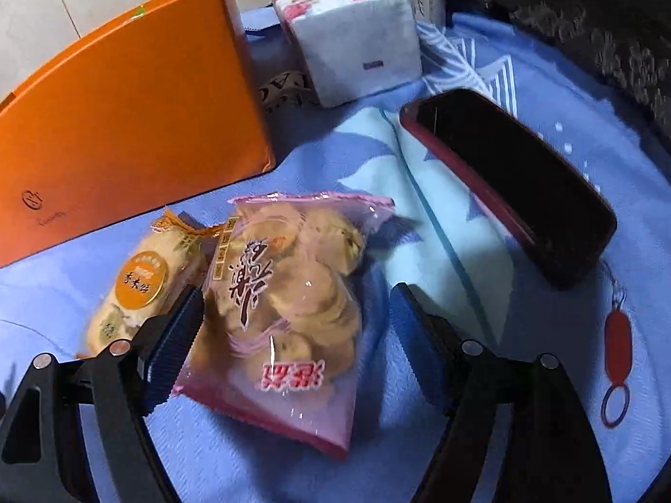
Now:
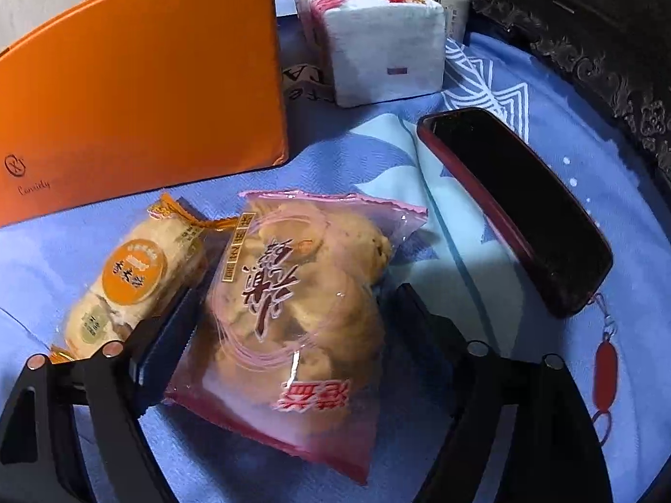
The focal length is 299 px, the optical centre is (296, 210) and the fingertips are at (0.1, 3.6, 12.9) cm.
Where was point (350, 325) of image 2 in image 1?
[324, 312]
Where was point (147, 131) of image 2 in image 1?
[143, 155]
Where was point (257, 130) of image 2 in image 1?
[241, 142]
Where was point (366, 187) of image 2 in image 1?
[348, 180]
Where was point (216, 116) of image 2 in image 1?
[201, 134]
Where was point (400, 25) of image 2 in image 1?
[366, 21]
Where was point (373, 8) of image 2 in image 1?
[337, 9]
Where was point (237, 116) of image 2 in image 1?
[219, 132]
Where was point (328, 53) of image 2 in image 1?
[304, 58]
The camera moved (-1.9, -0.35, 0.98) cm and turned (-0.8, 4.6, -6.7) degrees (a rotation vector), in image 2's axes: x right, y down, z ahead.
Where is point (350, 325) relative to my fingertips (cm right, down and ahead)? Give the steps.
Match in image 1: (324, 312)
Lens distortion: small
Without the rotation = (324, 312) rotated by (0.8, -4.6, 6.7) degrees = (288, 308)
Shift in x = 288 - 350 = -62 px
Pixels from centre = 288 - 296 = -8 px
Depth = (focal length * move right - pixels from centre * move ahead) / shift = (299 * (-1.9) - (-8) * 0.98) / (-62) = (-568.1 - (-7.84)) / (-62) = -560.26 / (-62) = 9.0 cm
Right of the camera: about 1.7 cm
Down from the camera: about 3.7 cm
From the fingertips = (right, down, depth) - fingertips = (1.7, 3.7, 9.0) - (0.1, 3.6, 12.9) = (1.6, 0.1, -3.9) cm
Between the fingers? maybe
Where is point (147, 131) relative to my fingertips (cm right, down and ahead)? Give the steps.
Match in image 1: (143, 155)
Lens distortion: significant, but it mostly cancels in the depth
Without the rotation = (143, 155) rotated by (0.8, -4.6, 6.7) degrees = (119, 128)
Shift in x = 119 - 147 = -28 px
Pixels from centre = 119 - 296 = -177 px
Depth = (focal length * move right - pixels from centre * move ahead) / shift = (299 * (-1.9) - (-177) * 0.98) / (-28) = (-568.1 - (-173.46)) / (-28) = -394.64 / (-28) = 14.1 cm
Right of the camera: about -7.9 cm
Down from the camera: about -4.2 cm
From the fingertips = (right, down, depth) - fingertips = (-7.9, -4.2, 14.1) - (0.1, 3.6, 12.9) = (-8.0, -7.8, 1.2) cm
Between the fingers? no
